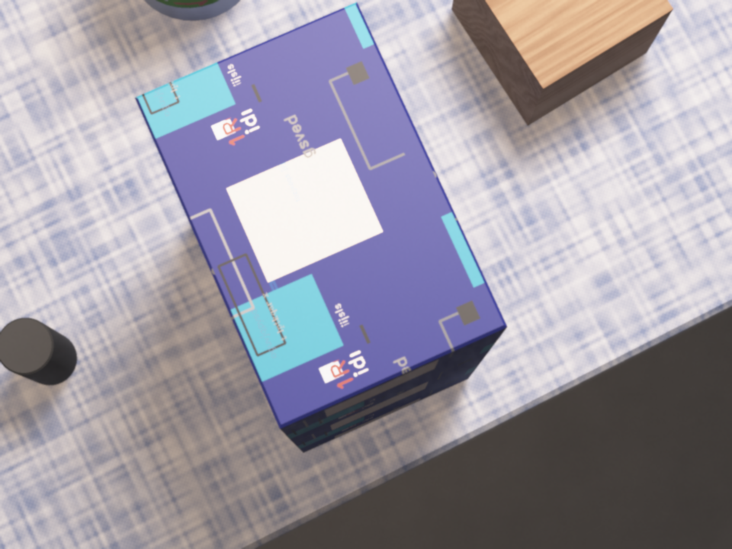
### dist the cylinder @ (36, 351) to the box @ (325, 227)?
150 mm

### Tell me how far into the scene the cylinder @ (36, 351) sits, measured from the camera.
517 mm

### Depth estimate for pixel (547, 487), please.
1264 mm

